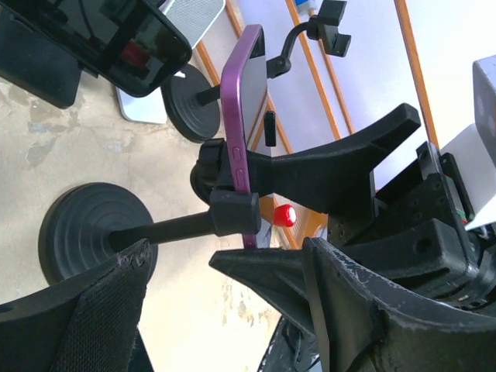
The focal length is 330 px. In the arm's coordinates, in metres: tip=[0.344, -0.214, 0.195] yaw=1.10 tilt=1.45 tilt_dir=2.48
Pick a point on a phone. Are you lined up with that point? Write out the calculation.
Phone: at (239, 116)
Where the gripper would land if lowered vertically: (20, 292)
Error right in the image ~ -0.040 m, ignoring height (the point only appears right of the landing spot because of the viewpoint)
Error up in the image ~ 0.030 m
Image right, in the arm's axes = (cos(yaw), sin(yaw)) = (cos(1.10), sin(1.10)) = (0.454, 0.891)
Image up, in the arm's axes = (-sin(yaw), cos(yaw)) = (-0.891, 0.454)
Move = error right * image right + error up * image up = -0.040 * (0.454, 0.891) + 0.030 * (-0.891, 0.454) = (-0.045, -0.022) m
Goal = tip + move = (0.344, -0.214) + (-0.045, -0.022) = (0.299, -0.236) m
Distance to move = sqrt((-0.045)**2 + (-0.022)**2) = 0.050 m
Lined up (within 0.02 m)? 0.050 >= 0.02, so no
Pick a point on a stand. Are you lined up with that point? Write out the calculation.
Stand: at (84, 232)
Where the gripper would land if lowered vertically: (20, 292)
Error right in the image ~ 0.026 m
Error up in the image ~ 0.050 m
Image right, in the arm's axes = (cos(yaw), sin(yaw)) = (cos(1.10), sin(1.10)) = (0.454, 0.891)
Image up, in the arm's axes = (-sin(yaw), cos(yaw)) = (-0.891, 0.454)
Move = error right * image right + error up * image up = 0.026 * (0.454, 0.891) + 0.050 * (-0.891, 0.454) = (-0.033, 0.046) m
Goal = tip + move = (0.344, -0.214) + (-0.033, 0.046) = (0.311, -0.168) m
Distance to move = sqrt((-0.033)**2 + 0.046**2) = 0.057 m
Lined up (within 0.02 m)? 0.057 >= 0.02, so no
